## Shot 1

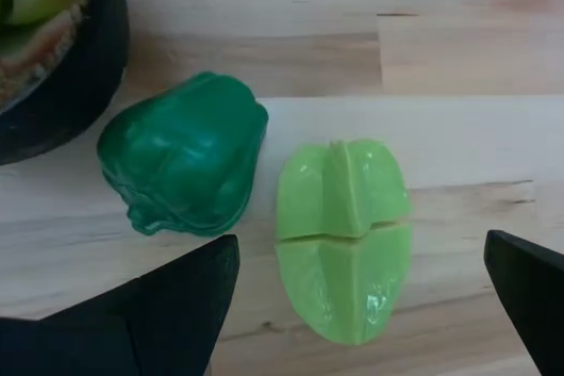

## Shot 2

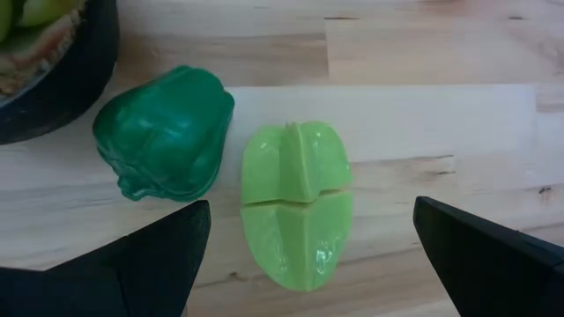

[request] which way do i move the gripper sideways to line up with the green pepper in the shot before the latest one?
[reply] left
